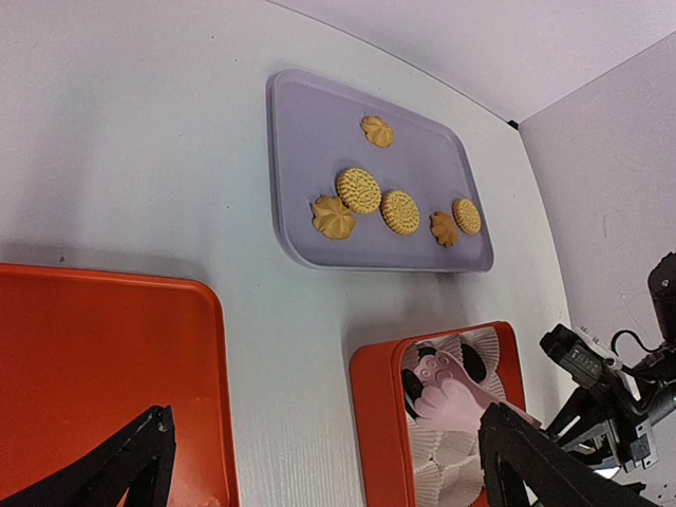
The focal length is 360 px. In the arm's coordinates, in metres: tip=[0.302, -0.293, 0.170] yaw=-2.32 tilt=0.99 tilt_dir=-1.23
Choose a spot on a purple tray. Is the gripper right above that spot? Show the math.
Purple tray: pixel (306, 116)
Where the gripper would land: (191, 401)
Gap right in the image ≈ 0.078 m
Gap up in the image ≈ 0.272 m
Image right, in the arm's axes = (cos(yaw), sin(yaw)) = (cos(-2.32), sin(-2.32)) = (-0.681, -0.732)
Image up, in the arm's axes = (-sin(yaw), cos(yaw)) = (0.732, -0.681)
Move = gap right × image right + gap up × image up = 0.078 × (-0.681, -0.732) + 0.272 × (0.732, -0.681) = (0.146, -0.242) m
Goal = tip + move = (0.302, -0.293) + (0.146, -0.242) = (0.448, -0.535) m
Distance to move = √(0.146² + (-0.242)²) = 0.283 m
Lined up (within 0.02 m)? 0.283 ≥ 0.02, so no
